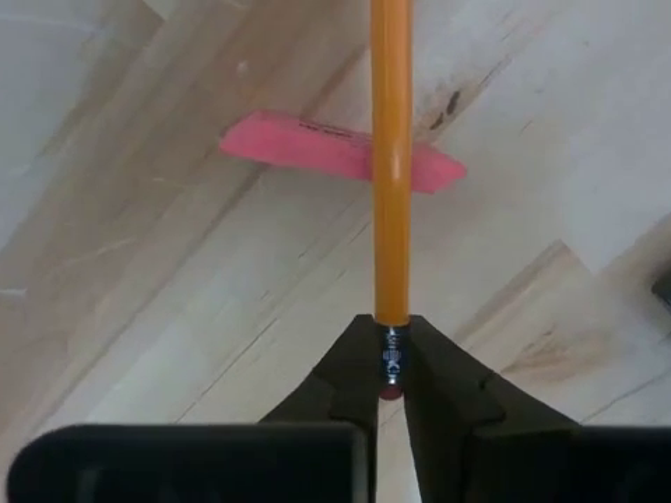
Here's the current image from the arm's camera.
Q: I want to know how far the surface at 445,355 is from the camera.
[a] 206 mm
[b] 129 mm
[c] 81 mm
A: c
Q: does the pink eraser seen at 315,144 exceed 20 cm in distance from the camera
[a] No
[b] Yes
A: a
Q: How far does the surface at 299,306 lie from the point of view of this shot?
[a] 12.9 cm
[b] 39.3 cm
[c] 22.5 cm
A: a
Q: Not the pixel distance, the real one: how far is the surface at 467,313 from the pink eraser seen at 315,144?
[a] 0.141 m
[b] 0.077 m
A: b
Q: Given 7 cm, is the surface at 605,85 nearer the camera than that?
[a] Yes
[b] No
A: b
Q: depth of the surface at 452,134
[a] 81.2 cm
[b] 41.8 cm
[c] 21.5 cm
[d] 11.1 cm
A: d
